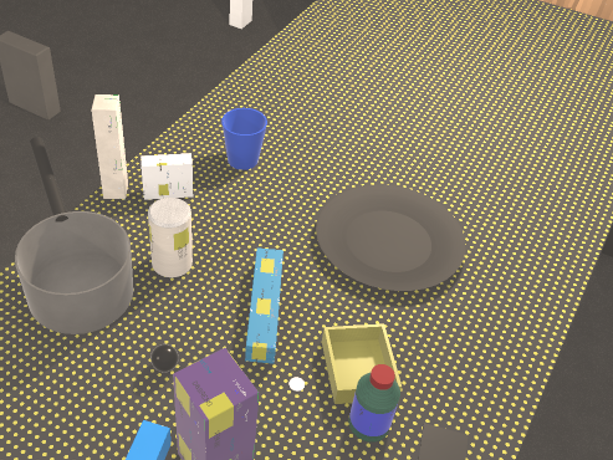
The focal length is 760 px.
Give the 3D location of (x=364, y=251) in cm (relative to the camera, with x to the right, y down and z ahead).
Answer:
(9.6, 3.6, 127.9)

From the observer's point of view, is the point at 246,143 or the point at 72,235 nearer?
the point at 72,235

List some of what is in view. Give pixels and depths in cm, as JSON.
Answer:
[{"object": "box", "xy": [167, 175], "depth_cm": 129.5}, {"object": "tile", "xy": [443, 449], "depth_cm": 103.5}, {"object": "pot", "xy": [73, 264], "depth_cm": 120.0}, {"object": "ball", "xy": [164, 357], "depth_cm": 105.4}]

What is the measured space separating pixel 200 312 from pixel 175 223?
14.7 cm

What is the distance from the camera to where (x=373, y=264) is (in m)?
1.261

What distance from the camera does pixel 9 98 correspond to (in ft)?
8.106

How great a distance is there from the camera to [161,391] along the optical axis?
41.62 inches

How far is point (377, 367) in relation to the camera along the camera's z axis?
3.209 ft

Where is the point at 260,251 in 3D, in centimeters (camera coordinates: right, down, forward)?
(-7.4, 3.5, 121.1)

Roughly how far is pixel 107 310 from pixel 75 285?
103mm

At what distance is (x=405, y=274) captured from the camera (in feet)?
4.096

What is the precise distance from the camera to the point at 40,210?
214.4cm

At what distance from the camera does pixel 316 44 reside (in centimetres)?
173.1

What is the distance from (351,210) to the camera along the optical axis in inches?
52.71

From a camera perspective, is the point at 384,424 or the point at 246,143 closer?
the point at 384,424

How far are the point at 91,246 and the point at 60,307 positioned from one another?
170 mm

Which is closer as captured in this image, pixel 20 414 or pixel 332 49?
pixel 20 414

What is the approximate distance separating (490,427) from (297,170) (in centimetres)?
57.7
